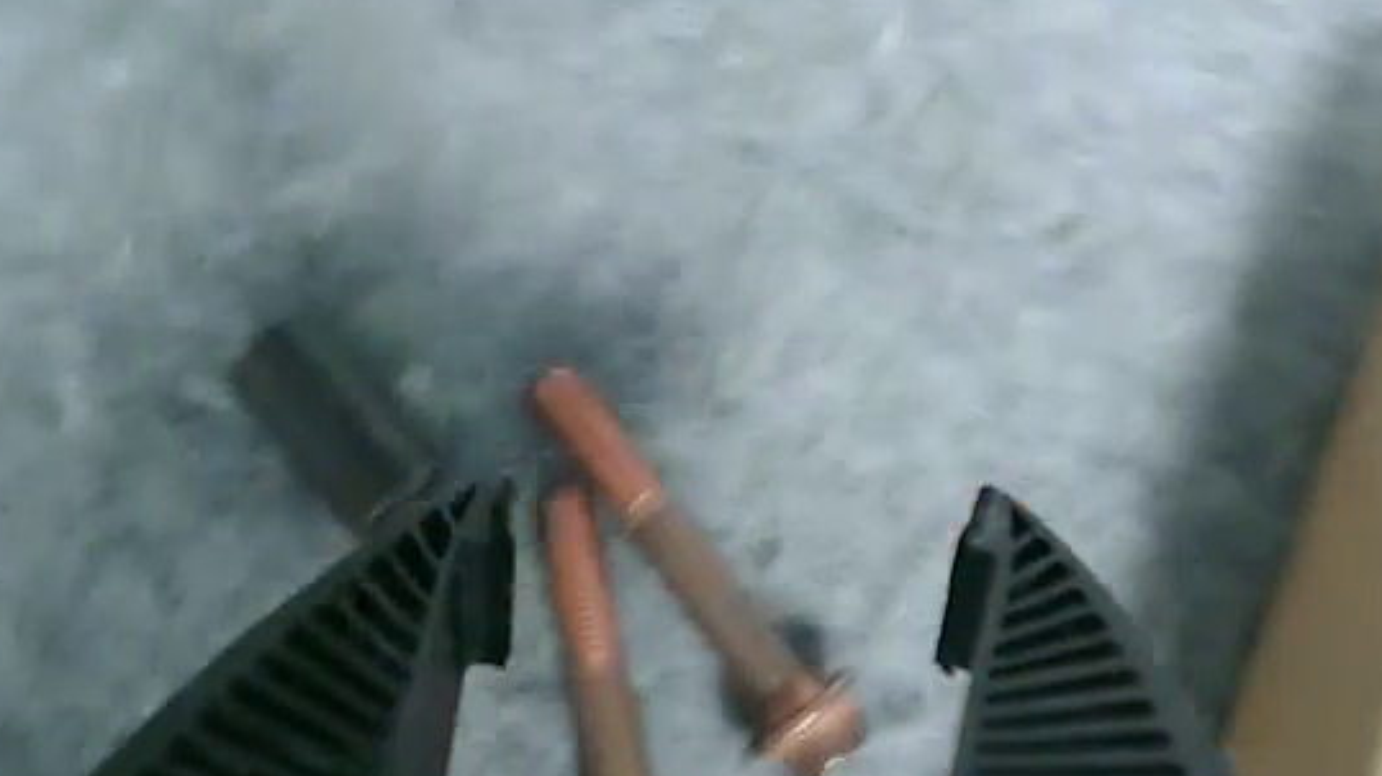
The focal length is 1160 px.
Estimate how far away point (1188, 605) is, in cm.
19.1
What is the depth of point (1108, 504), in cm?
19.6
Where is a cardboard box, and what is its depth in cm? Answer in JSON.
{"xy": [1316, 713], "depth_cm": 16.1}
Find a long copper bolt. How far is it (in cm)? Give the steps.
Position in the image: (810, 725)
Endpoints: (537, 408), (841, 760)
Apparent size = sqrt((841 - 537)^2 + (760 - 408)^2) = 465 px
Physical size: about 7.0 cm
Depth = focal length * physical size / apparent size = 1160 * 7.0 / 465 = 17.5 cm
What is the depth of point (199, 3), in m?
0.218
